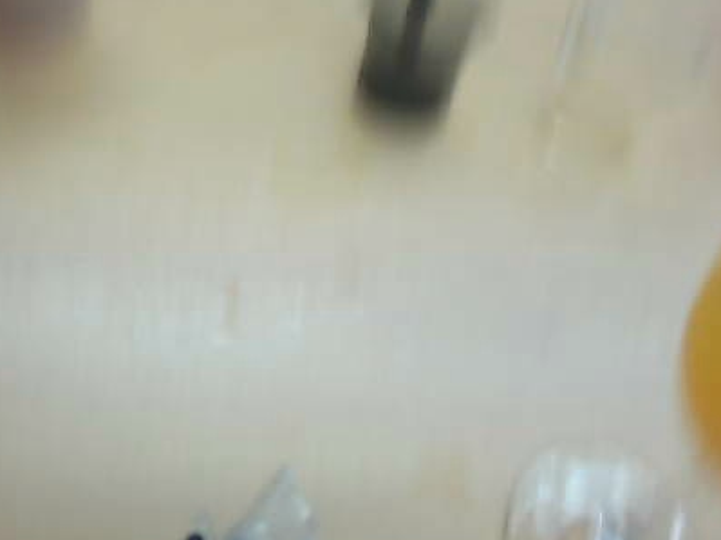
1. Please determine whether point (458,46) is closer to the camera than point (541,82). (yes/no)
Yes
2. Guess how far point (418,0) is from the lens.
415 millimetres
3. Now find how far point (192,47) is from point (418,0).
122 millimetres
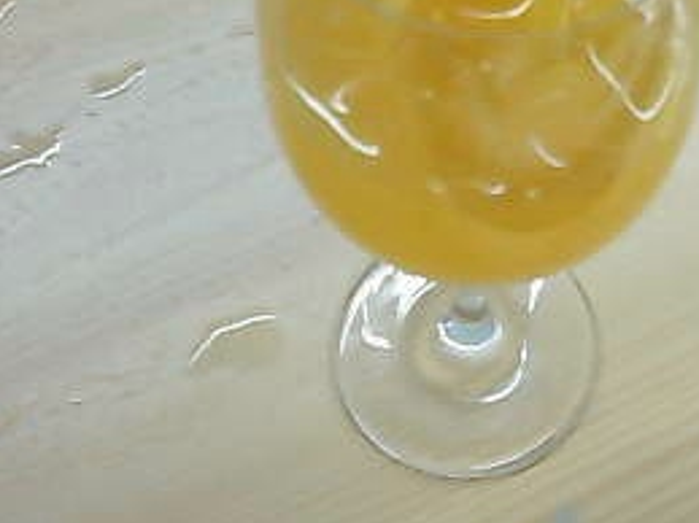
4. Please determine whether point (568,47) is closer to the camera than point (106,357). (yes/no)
Yes
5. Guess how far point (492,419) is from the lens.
337 millimetres
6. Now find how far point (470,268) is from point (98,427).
166 millimetres
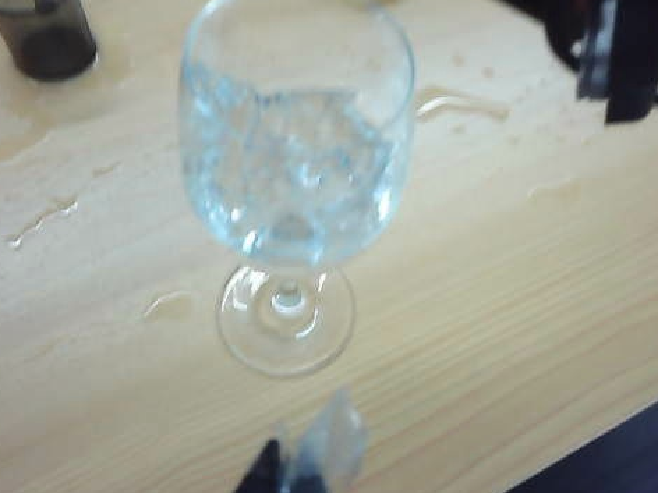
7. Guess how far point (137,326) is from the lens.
339 millimetres
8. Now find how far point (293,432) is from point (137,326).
99 millimetres
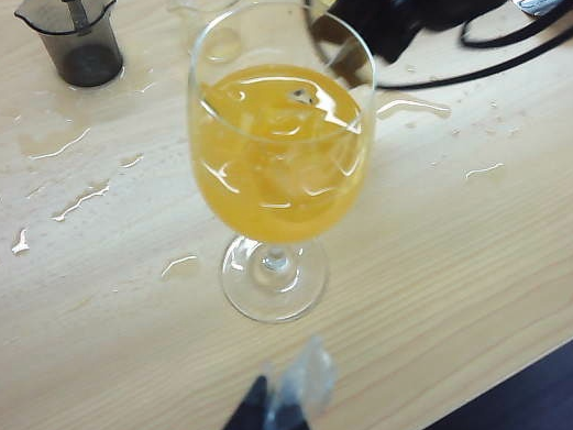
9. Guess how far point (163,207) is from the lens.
367 millimetres
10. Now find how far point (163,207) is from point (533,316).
271 millimetres
